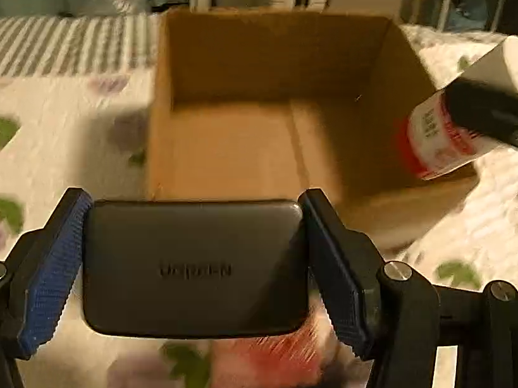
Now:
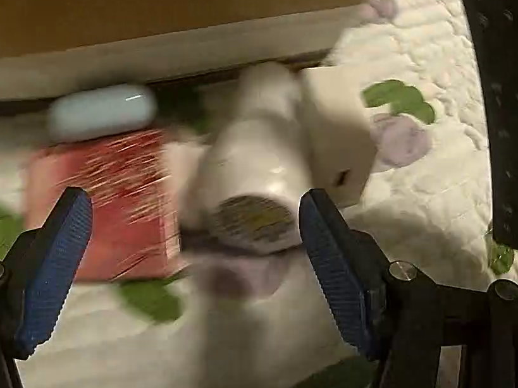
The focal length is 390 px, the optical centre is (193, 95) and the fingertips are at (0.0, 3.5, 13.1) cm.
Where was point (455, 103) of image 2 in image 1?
[498, 271]
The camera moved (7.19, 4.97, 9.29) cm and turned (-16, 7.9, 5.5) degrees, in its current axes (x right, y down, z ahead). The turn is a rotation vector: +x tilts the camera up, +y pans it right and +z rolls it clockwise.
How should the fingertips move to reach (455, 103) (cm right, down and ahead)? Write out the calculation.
Same point in image 1: (498, 271)
Lens distortion: too large to triangulate
Estimated depth ≈ 20.3 cm
Right of the camera ≈ 16.3 cm
Down from the camera ≈ 0.5 cm
From the fingertips = (right, down, depth) − fingertips = (16.3, 0.5, 20.3) − (0.0, 3.5, 13.1) = (16.3, -3.0, 7.2) cm
Would the fingertips close on that exact spot? no
